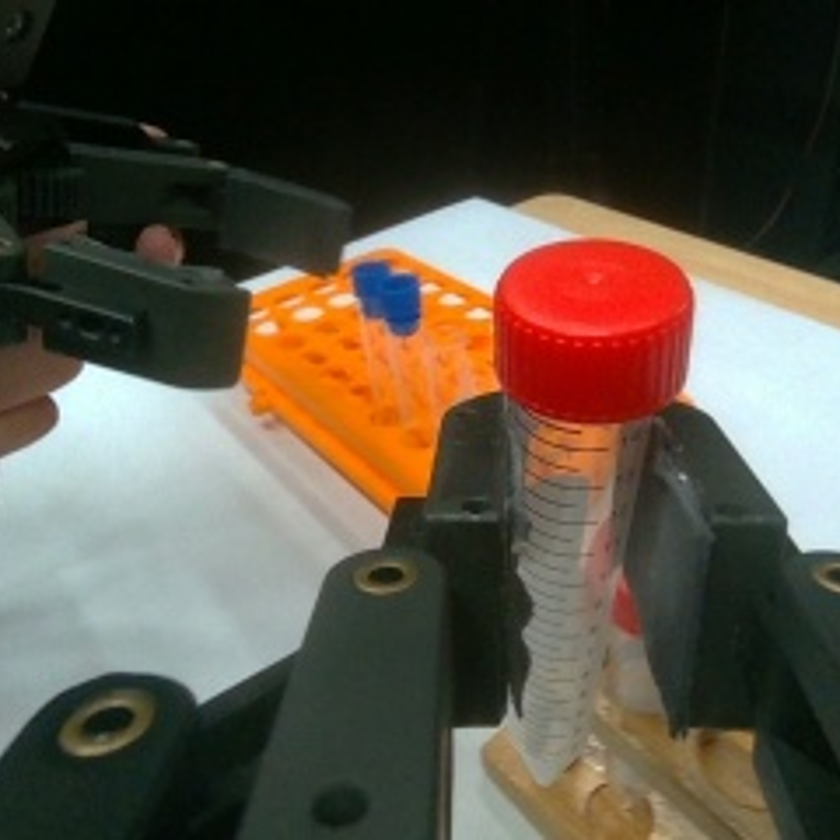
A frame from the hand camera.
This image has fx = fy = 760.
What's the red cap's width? It measures about 0.7 inches.
